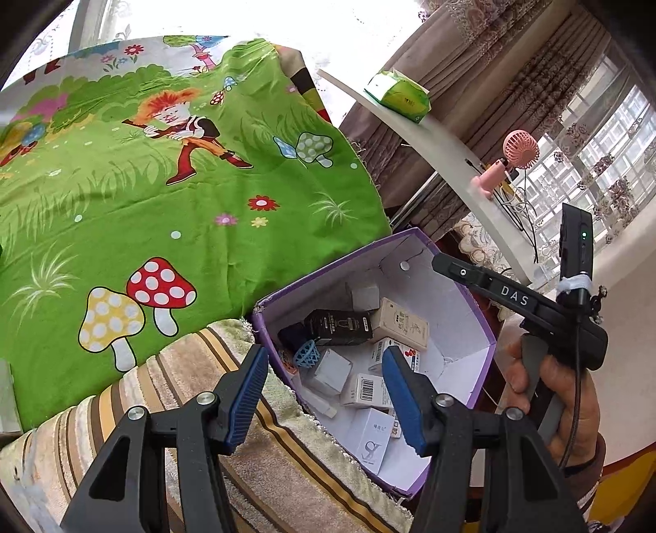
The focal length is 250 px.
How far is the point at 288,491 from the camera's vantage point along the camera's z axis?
0.290 feet

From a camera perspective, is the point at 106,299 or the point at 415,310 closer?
the point at 106,299

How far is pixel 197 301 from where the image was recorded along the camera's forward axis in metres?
0.188

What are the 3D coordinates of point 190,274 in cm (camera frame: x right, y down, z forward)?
(-11.4, -0.8, 19.7)

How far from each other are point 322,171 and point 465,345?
0.368m

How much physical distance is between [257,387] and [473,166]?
2.382 feet

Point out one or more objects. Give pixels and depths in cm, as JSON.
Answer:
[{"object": "striped blanket", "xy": [263, 463], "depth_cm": 9.6}, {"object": "green cartoon sheet", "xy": [172, 213], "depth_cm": 21.5}]

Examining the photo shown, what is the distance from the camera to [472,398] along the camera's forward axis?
0.262 metres

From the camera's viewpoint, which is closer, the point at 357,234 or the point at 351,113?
the point at 357,234

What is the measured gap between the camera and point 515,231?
45.5cm

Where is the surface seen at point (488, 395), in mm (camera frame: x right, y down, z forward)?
(907, 610, 1069)

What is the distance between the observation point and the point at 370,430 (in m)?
0.264

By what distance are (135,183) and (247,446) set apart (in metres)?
0.283

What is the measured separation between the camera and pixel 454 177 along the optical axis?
0.376 metres

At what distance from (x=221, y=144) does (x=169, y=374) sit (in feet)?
1.041

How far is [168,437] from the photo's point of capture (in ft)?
0.203

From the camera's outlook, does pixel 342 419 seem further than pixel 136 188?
Yes

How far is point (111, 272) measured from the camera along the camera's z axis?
0.162 m
